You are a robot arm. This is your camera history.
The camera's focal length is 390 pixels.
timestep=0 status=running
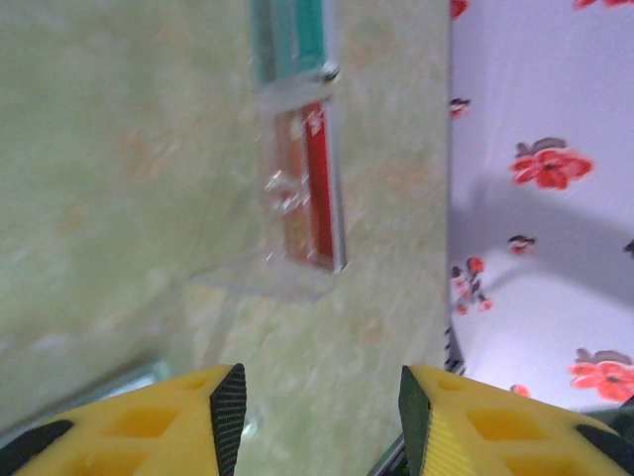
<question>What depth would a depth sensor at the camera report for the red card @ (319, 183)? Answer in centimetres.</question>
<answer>Roughly 20.0 cm.</answer>
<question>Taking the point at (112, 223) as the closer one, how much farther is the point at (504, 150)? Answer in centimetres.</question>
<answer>Roughly 47.7 cm.</answer>
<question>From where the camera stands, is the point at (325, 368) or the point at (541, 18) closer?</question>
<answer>The point at (325, 368).</answer>
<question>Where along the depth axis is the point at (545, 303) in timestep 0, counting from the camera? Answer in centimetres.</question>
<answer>Roughly 66.8 cm.</answer>
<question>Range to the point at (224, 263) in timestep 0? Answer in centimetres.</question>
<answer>Roughly 26.3 cm.</answer>
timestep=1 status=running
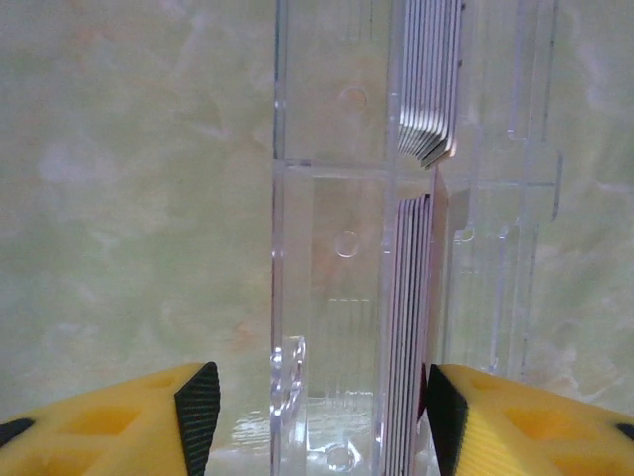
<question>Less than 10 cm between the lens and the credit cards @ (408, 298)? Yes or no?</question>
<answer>Yes.</answer>
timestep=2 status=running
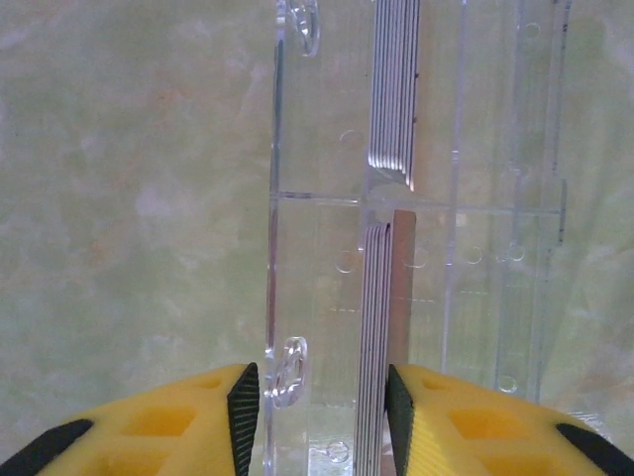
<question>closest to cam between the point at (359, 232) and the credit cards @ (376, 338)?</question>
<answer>The credit cards @ (376, 338).</answer>
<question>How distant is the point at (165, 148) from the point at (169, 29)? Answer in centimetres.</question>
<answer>Roughly 5.9 cm.</answer>
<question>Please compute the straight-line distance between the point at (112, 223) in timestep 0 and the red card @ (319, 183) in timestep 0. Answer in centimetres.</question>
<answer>Roughly 11.0 cm.</answer>
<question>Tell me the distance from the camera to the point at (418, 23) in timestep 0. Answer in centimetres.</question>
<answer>Roughly 51.0 cm.</answer>
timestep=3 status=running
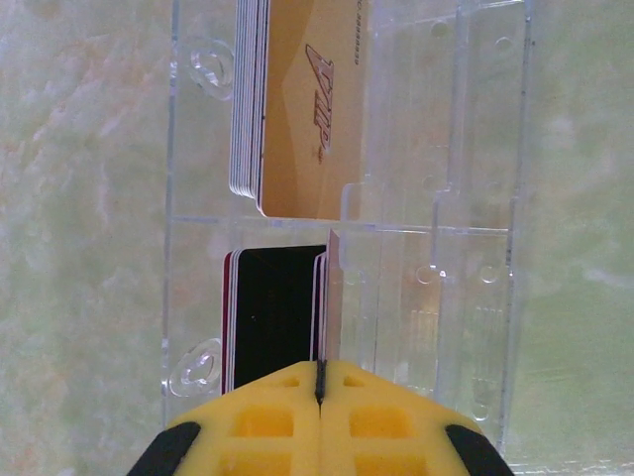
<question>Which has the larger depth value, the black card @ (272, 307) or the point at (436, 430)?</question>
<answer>The black card @ (272, 307).</answer>
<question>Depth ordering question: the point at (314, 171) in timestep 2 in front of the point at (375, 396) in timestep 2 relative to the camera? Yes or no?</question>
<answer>No.</answer>
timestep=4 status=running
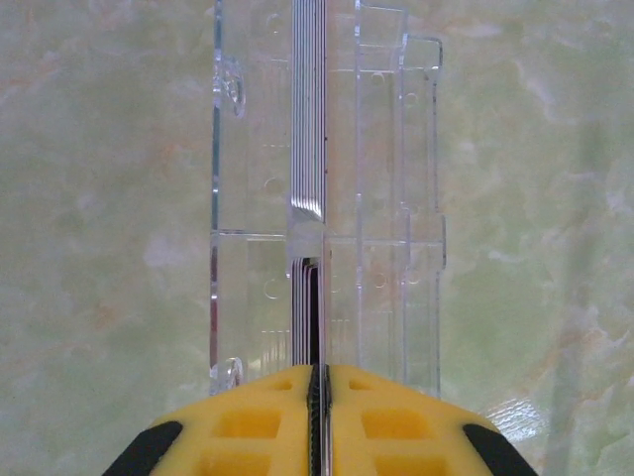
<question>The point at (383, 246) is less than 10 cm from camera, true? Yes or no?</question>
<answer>No.</answer>
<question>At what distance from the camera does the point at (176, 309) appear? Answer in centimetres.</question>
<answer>Roughly 20.3 cm.</answer>
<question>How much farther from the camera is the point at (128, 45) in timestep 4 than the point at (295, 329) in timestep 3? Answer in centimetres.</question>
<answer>9.0 cm.</answer>
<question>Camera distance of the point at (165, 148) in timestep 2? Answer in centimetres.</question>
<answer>Roughly 19.8 cm.</answer>
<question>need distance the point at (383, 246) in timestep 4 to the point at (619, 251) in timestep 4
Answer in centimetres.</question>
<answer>Roughly 14.0 cm.</answer>
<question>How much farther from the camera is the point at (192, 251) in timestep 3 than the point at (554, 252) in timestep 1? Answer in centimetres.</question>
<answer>5.9 cm.</answer>
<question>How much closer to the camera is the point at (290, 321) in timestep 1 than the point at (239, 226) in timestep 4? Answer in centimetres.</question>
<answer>3.2 cm.</answer>
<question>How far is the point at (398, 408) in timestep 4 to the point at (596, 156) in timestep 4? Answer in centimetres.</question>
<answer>Roughly 22.9 cm.</answer>
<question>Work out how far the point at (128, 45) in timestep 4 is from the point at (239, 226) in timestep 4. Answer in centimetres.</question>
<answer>Roughly 11.4 cm.</answer>
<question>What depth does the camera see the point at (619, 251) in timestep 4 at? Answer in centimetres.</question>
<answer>Roughly 22.4 cm.</answer>
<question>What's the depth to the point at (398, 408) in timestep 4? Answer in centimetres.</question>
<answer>Roughly 7.0 cm.</answer>
